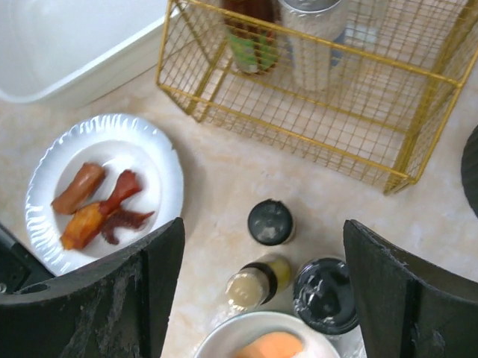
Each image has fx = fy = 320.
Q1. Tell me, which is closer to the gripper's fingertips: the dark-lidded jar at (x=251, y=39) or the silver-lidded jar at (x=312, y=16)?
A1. silver-lidded jar

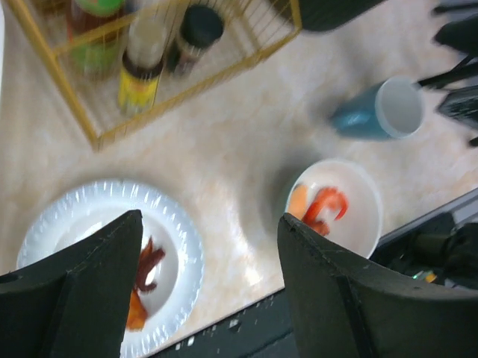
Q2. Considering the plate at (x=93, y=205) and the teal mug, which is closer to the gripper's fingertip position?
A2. plate

